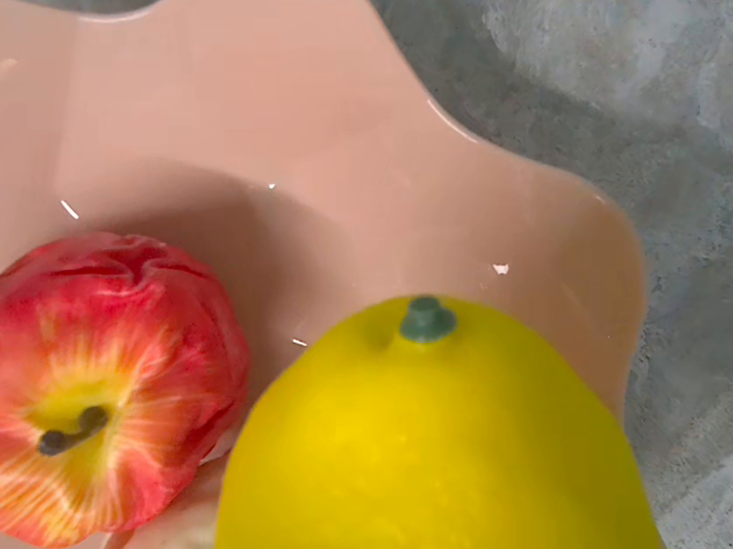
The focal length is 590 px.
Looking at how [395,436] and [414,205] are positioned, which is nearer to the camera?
[395,436]

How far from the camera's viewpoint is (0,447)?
0.433 feet

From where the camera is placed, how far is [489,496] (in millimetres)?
61

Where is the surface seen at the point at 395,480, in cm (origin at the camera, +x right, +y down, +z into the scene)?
(0.4, 2.1, 6.4)

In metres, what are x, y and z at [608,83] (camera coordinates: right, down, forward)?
(0.087, -0.063, 0.201)

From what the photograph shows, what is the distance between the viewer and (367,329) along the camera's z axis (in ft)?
0.25

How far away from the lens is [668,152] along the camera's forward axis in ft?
0.65

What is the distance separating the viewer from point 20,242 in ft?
0.61

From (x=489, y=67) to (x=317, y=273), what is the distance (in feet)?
0.30

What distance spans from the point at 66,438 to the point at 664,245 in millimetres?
184

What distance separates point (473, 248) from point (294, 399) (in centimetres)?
9.6

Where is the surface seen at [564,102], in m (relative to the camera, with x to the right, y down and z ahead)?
(0.071, -0.057, 0.202)

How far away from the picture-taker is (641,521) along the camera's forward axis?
0.209 feet

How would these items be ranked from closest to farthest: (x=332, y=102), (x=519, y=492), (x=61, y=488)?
(x=519, y=492) → (x=61, y=488) → (x=332, y=102)

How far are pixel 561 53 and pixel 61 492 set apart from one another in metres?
0.19

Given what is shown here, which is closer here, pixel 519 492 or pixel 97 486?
pixel 519 492

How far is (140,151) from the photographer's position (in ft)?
0.58

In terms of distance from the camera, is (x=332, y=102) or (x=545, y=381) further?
(x=332, y=102)

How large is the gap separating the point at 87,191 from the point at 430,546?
0.16m

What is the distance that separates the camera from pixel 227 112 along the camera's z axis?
16.9cm

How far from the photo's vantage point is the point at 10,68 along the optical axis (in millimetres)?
161

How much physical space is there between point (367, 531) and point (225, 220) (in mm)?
136

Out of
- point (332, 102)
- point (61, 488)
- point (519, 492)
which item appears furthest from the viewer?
point (332, 102)
